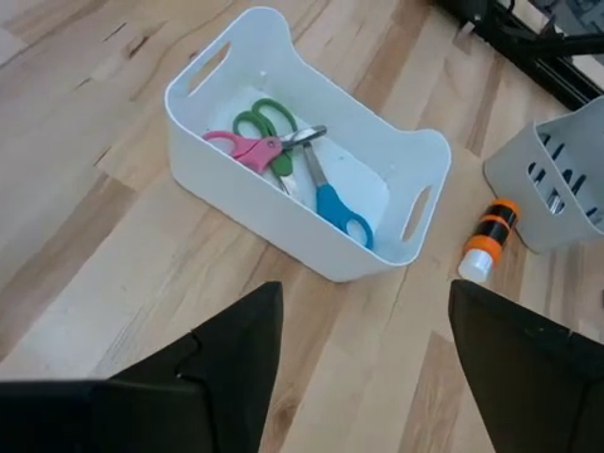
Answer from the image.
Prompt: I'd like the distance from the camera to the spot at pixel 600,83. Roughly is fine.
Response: It's about 26 inches away.

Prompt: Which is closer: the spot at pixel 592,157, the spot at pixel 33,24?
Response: It's the spot at pixel 33,24.

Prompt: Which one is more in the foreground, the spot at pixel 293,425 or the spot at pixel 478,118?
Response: The spot at pixel 293,425, I think.

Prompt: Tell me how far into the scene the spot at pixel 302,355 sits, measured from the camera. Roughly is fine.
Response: Depth: 12 inches.

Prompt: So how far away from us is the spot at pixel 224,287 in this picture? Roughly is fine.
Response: 12 inches or so.

